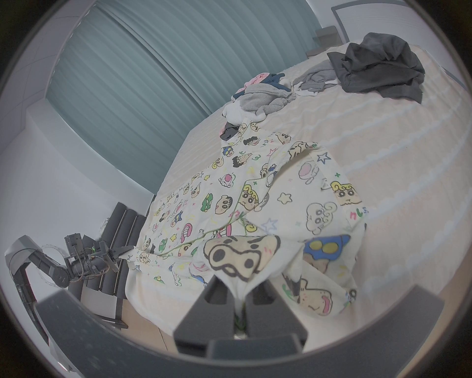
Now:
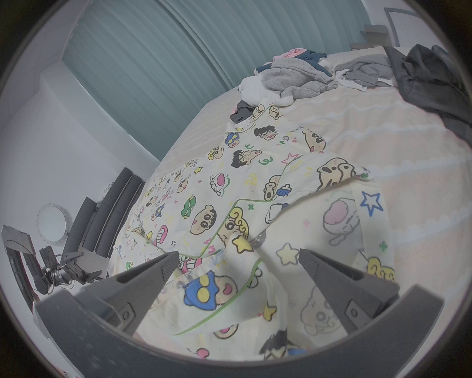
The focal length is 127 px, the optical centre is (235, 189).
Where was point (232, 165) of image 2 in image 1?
[234, 166]
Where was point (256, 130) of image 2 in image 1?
[244, 141]
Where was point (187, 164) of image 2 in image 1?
[194, 177]
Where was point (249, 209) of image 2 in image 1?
[254, 184]
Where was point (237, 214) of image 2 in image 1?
[247, 188]
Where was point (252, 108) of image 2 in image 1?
[237, 127]
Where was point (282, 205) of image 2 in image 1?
[273, 173]
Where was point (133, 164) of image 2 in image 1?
[126, 198]
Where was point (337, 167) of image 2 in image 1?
[297, 146]
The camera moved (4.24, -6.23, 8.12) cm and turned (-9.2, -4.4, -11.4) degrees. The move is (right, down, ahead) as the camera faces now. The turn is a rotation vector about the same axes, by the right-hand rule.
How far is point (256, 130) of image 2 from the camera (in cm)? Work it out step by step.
In image 1: (244, 141)
Lens distortion: small
Corrected for the turn = (244, 141) rotated by (9.2, 4.4, 11.4) degrees = (267, 119)
Shift in x = 267 - 256 = 11 px
Pixels from centre = 267 - 235 = 32 px
Depth = (focal length * move right - pixels from centre * move ahead) / shift = (127 * 4.24 - 32 * 8.12) / 11 = (538.48 - 259.84) / 11 = 278.64 / 11 = 25.3 cm
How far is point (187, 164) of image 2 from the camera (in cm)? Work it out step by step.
In image 1: (194, 177)
Lens distortion: small
Corrected for the turn = (194, 177) rotated by (9.2, 4.4, 11.4) degrees = (209, 149)
Shift in x = 209 - 187 = 22 px
Pixels from centre = 209 - 235 = -26 px
Depth = (focal length * move right - pixels from centre * move ahead) / shift = (127 * 4.24 - (-26) * 8.12) / 22 = (538.48 - (-211.12)) / 22 = 749.6 / 22 = 34.1 cm
